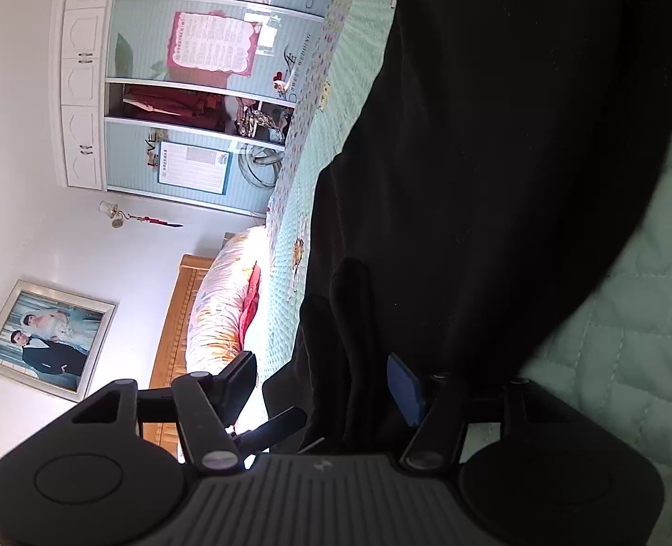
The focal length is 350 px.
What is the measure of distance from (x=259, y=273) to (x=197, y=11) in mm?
1875

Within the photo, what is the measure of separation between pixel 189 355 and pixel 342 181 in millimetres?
1483

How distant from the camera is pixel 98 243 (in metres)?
2.308

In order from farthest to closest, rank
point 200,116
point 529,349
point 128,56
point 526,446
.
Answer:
1. point 200,116
2. point 128,56
3. point 529,349
4. point 526,446

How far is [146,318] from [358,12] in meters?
2.190

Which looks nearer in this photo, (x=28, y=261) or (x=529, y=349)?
(x=529, y=349)

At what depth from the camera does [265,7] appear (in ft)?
5.858

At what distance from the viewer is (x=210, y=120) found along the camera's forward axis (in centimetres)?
248.3

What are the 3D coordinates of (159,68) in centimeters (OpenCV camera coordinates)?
(-129.9, -152.6, 200.0)

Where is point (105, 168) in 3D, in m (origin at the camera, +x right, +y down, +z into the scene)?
(-2.080, -0.953, 2.535)

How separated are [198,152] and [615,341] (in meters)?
2.969

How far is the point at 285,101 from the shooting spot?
7.629 feet

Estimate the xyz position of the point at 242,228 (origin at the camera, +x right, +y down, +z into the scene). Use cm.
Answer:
(-81.9, -39.6, 296.2)

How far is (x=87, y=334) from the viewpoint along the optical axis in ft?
5.962

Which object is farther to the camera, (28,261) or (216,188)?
(216,188)

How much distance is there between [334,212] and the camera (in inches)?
12.24

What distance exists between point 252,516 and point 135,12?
2850 millimetres

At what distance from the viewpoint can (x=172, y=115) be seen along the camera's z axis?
235.7cm

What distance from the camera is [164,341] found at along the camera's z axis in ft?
6.044

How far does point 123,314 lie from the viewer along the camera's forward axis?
6.642 feet

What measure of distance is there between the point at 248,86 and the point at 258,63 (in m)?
0.197

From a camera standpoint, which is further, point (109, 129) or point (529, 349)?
point (109, 129)

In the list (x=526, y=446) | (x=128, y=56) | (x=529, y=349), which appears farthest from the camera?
(x=128, y=56)
